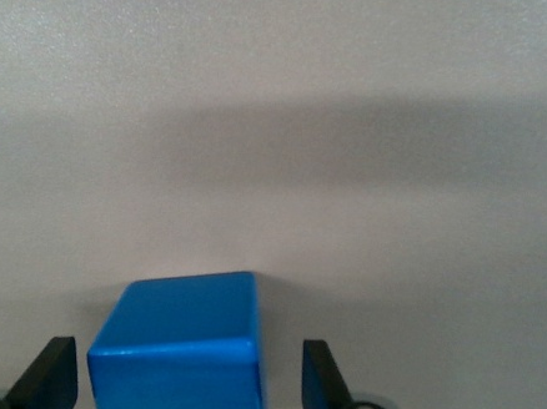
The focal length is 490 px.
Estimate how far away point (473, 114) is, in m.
0.162
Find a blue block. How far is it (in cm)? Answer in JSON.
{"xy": [176, 349], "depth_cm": 13.1}
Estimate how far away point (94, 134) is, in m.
0.169
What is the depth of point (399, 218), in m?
0.170
